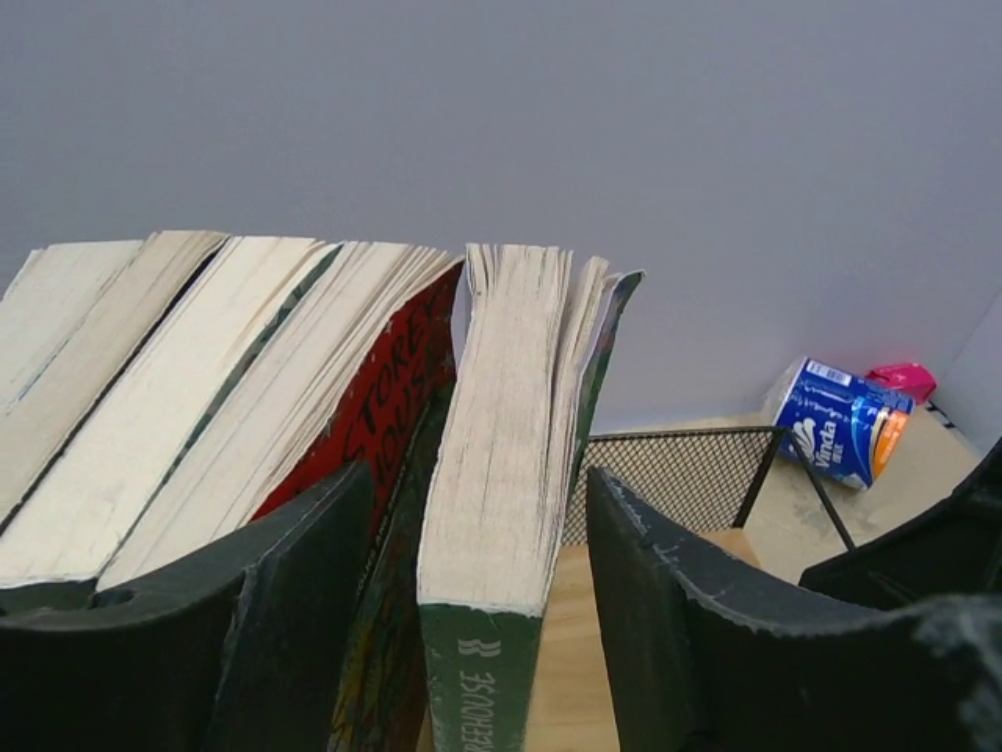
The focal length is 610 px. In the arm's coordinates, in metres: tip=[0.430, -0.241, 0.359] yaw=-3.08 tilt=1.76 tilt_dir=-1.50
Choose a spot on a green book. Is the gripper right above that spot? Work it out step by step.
Green book: at (501, 439)
Spot straight below the gripper: (477, 481)
Gap right in the picture ≈ 0.005 m
Gap up in the picture ≈ -0.008 m (as if seen from straight overhead; perspective puts the point's pixel above the landing spot)
Picture right, in the arm's axes = (cos(yaw), sin(yaw)) = (cos(-3.08), sin(-3.08)) = (-0.998, -0.062)
Picture up, in the arm's axes = (-sin(yaw), cos(yaw)) = (0.062, -0.998)
Move = gap right × picture right + gap up × picture up = 0.005 × (-0.998, -0.062) + (-0.008) × (0.062, -0.998) = (-0.005, 0.008) m
New position = tip + move = (0.430, -0.241) + (-0.005, 0.008) = (0.425, -0.233) m
Distance to move = √((-0.005)² + 0.008²) = 0.009 m
Lined up (within 0.02 m)? 0.009 < 0.02, so yes
